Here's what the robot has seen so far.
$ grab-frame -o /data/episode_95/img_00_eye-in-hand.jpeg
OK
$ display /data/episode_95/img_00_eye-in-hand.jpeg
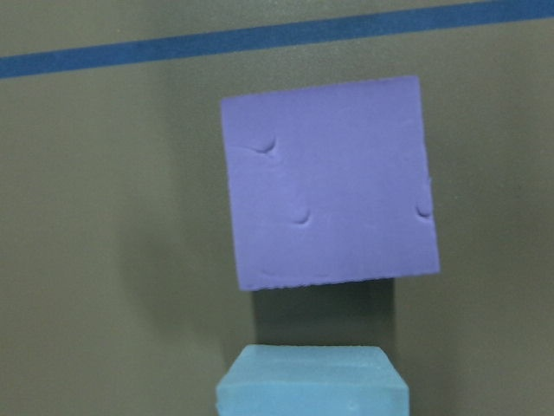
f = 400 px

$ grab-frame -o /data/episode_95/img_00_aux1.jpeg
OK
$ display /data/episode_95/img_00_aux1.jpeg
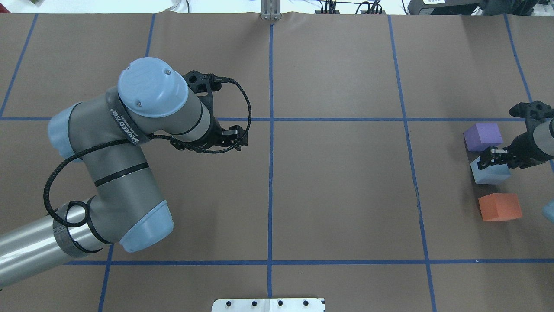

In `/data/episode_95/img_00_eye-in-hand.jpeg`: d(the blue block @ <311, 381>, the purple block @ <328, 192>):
6.2 centimetres.
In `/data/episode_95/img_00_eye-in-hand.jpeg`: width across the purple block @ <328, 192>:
6.0 centimetres.
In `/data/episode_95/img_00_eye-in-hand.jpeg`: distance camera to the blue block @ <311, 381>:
13.0 centimetres.
